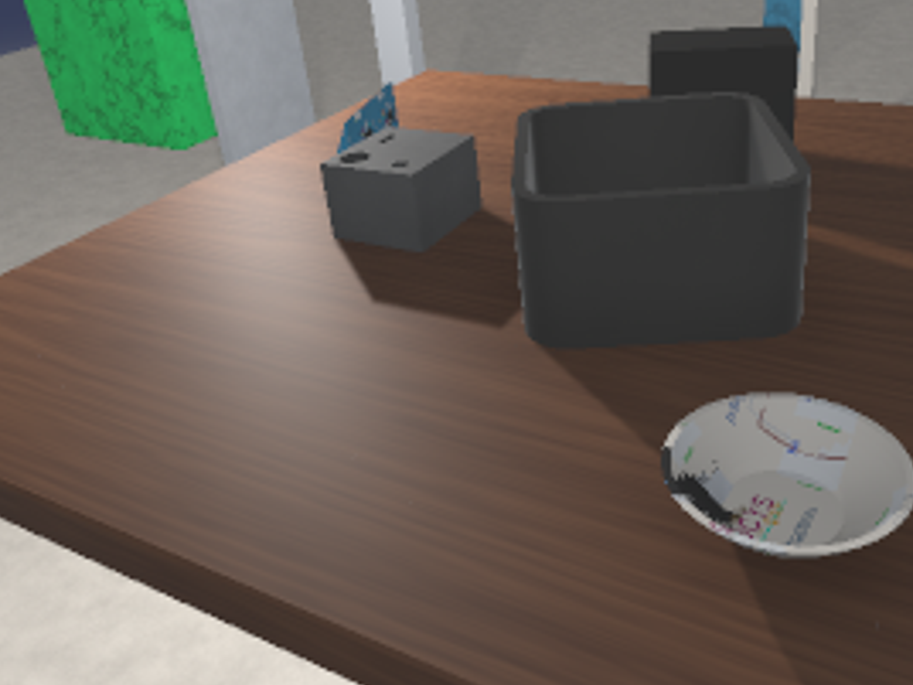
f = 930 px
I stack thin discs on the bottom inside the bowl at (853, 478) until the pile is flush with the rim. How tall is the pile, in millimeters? About 23 mm
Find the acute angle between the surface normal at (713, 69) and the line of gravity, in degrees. About 89°
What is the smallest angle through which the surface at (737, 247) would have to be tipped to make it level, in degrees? About 90°
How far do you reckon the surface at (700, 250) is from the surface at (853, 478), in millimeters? About 142 mm
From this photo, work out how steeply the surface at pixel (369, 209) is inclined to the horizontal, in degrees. About 90°
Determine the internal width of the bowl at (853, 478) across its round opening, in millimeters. About 91 mm
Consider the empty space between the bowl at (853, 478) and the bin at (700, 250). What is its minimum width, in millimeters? About 85 mm
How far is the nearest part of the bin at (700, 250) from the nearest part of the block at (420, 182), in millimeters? About 59 mm
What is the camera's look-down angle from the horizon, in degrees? About 31°
